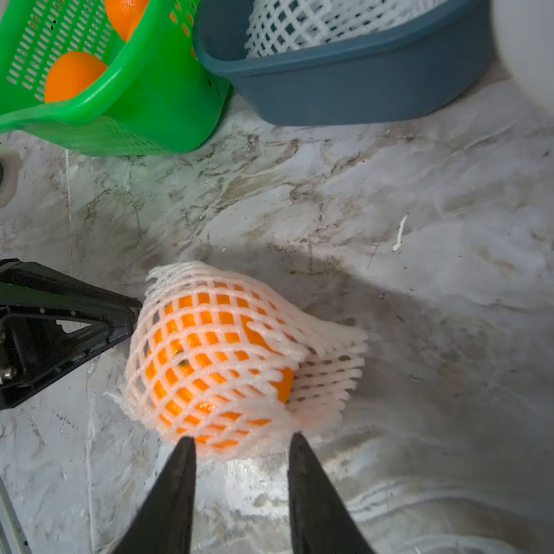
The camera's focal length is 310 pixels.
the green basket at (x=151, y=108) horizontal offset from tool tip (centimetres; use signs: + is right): -6
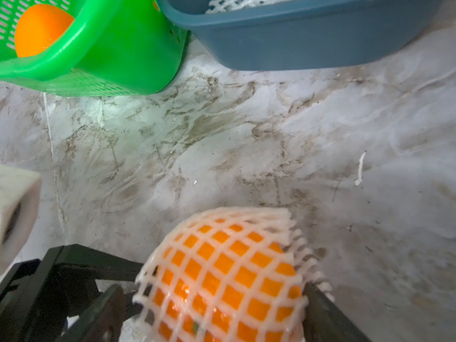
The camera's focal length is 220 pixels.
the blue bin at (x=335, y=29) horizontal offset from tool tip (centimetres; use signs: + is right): 6
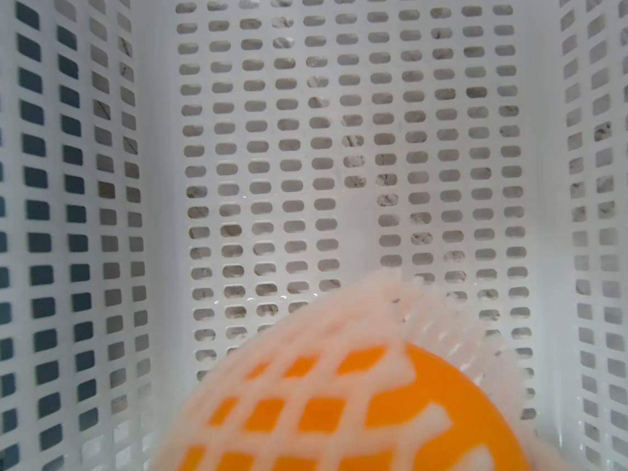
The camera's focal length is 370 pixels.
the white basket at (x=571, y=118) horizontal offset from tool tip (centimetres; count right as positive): 10
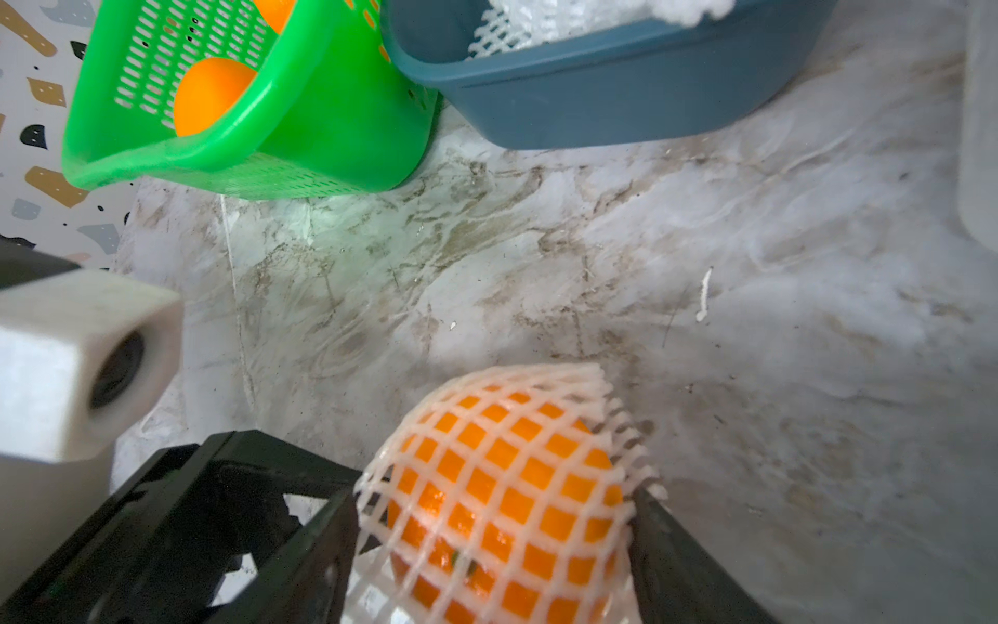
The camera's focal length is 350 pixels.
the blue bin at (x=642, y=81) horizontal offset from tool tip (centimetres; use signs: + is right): 5
